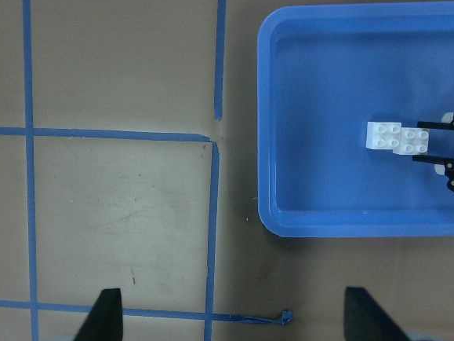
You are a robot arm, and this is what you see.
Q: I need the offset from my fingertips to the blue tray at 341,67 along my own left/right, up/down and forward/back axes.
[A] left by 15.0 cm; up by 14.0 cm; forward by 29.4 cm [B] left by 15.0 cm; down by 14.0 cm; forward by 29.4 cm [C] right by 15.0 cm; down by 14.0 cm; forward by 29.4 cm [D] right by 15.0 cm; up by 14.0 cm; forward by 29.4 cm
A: [D] right by 15.0 cm; up by 14.0 cm; forward by 29.4 cm
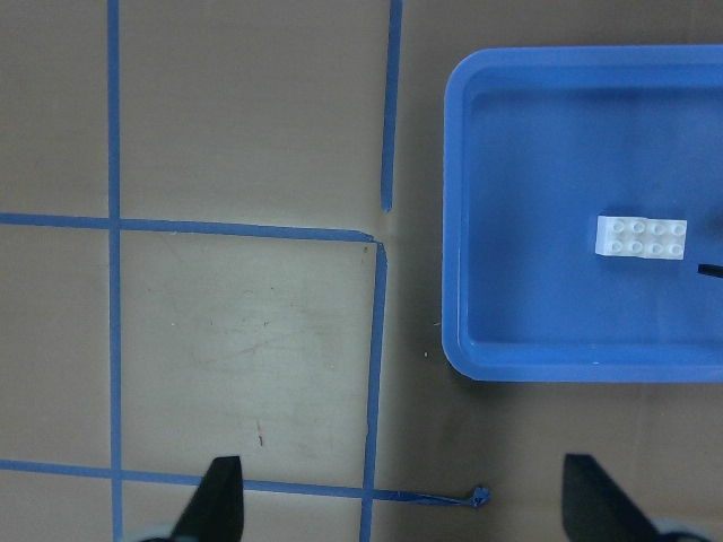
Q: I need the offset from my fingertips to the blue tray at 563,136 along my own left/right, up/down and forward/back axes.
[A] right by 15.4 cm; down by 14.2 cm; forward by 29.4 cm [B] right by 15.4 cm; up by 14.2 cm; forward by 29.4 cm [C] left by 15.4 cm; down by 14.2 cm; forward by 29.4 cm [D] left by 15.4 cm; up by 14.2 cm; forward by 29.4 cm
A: [B] right by 15.4 cm; up by 14.2 cm; forward by 29.4 cm
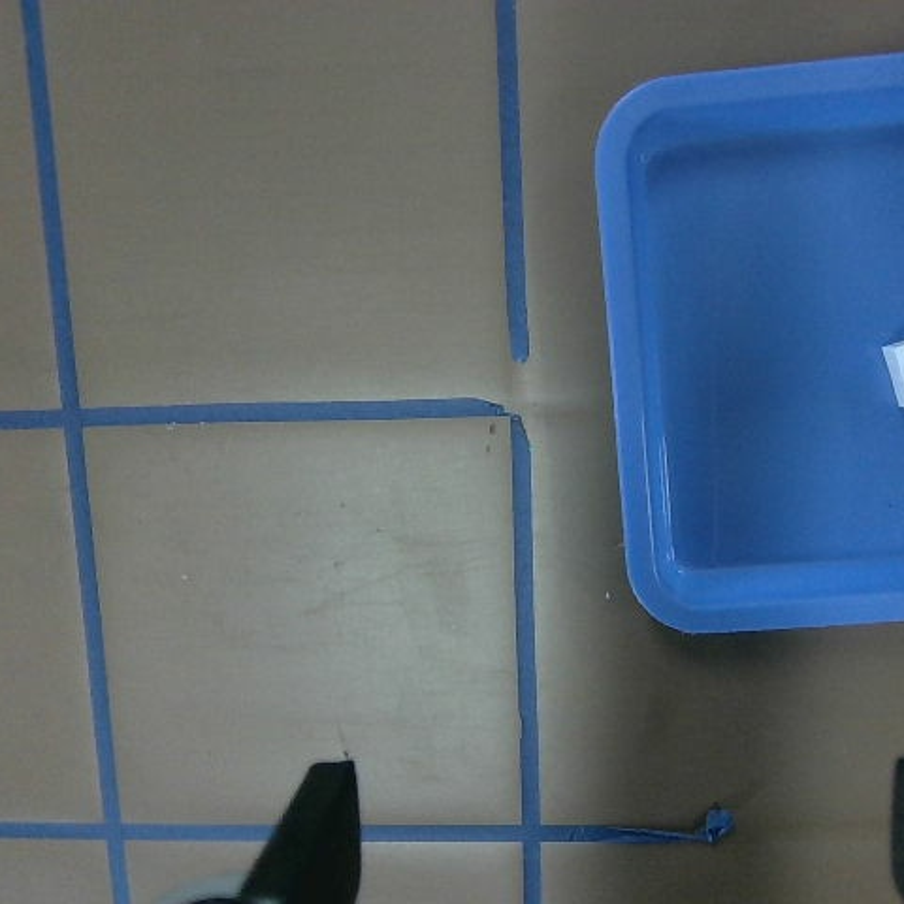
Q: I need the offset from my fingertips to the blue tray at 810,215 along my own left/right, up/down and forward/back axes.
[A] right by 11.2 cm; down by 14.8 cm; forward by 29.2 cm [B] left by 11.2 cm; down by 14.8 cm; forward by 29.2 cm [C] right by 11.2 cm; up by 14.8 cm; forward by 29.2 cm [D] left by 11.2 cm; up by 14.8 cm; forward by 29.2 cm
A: [C] right by 11.2 cm; up by 14.8 cm; forward by 29.2 cm
